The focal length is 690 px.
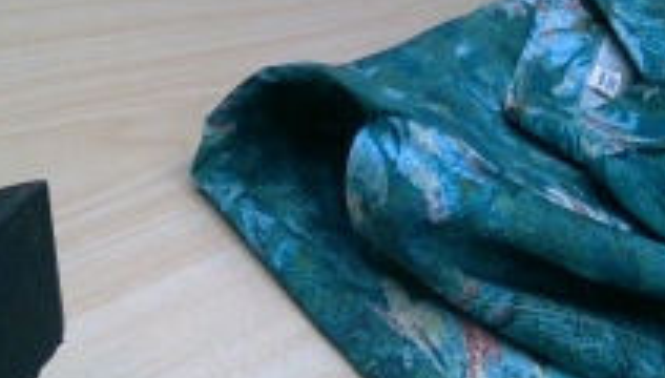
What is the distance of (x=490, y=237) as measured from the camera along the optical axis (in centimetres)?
18.4

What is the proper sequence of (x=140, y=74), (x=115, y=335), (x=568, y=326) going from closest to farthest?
(x=115, y=335), (x=568, y=326), (x=140, y=74)

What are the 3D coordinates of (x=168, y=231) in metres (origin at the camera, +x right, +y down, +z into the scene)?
(-0.047, 0.012, 0.195)

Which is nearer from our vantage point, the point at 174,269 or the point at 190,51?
the point at 174,269

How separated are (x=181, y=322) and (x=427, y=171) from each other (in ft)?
0.249

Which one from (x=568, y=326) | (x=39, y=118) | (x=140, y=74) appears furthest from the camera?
(x=140, y=74)

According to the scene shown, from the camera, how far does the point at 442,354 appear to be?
0.587ft

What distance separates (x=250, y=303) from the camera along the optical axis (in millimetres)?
179

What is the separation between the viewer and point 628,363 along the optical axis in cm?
18.4

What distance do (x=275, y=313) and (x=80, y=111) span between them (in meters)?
0.110

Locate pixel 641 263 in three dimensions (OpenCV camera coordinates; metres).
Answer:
(0.082, 0.020, 0.184)

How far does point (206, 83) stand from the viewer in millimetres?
274

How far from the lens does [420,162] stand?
0.189 m

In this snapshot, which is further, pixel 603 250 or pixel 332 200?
pixel 332 200

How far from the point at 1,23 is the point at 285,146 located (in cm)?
13.9

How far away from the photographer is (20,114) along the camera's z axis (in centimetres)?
22.7

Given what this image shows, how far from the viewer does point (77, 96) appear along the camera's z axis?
245 millimetres

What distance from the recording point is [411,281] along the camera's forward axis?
199 millimetres

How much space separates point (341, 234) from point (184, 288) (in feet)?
0.174

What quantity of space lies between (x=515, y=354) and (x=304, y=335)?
0.190 feet

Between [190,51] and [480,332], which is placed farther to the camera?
[190,51]

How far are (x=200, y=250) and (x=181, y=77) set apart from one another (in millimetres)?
107

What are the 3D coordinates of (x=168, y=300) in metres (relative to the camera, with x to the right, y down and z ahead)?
(-0.041, 0.028, 0.173)
